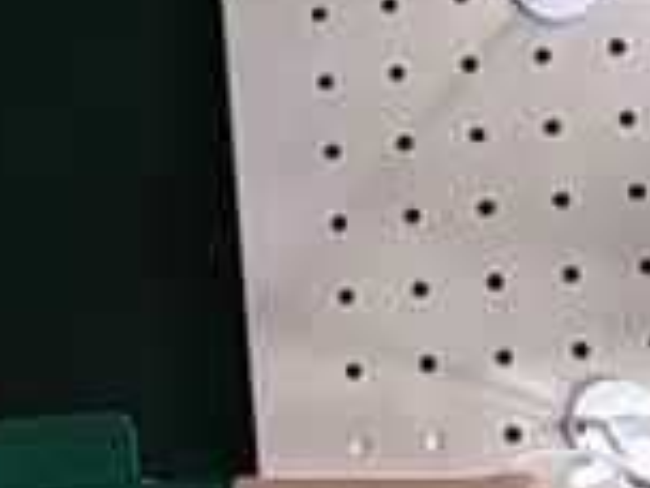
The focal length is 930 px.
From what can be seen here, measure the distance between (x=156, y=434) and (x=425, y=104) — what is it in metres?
0.175

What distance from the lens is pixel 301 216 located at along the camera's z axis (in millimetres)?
368

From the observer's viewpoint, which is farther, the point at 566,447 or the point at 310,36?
the point at 310,36

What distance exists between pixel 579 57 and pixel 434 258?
0.098m

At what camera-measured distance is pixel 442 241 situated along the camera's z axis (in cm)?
36.2

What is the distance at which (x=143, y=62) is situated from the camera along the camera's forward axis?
15.78 inches

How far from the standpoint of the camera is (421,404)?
357 mm

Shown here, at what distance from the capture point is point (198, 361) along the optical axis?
38.7 centimetres

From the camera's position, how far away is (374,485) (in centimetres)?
26.9

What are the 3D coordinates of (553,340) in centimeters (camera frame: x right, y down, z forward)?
(8.6, 3.6, 35.5)

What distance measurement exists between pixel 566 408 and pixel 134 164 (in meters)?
0.203

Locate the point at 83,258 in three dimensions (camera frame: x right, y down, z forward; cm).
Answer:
(-10.4, 0.6, 39.5)

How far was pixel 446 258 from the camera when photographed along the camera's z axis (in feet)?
1.186

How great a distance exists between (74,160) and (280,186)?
0.096 metres

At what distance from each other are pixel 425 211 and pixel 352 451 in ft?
0.317

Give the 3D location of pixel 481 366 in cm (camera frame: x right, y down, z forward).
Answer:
(5.9, 4.6, 35.6)

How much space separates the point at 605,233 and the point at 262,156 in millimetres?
136

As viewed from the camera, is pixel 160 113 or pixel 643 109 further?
pixel 160 113

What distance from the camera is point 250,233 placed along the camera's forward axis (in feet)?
1.209

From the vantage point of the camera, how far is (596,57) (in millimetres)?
364
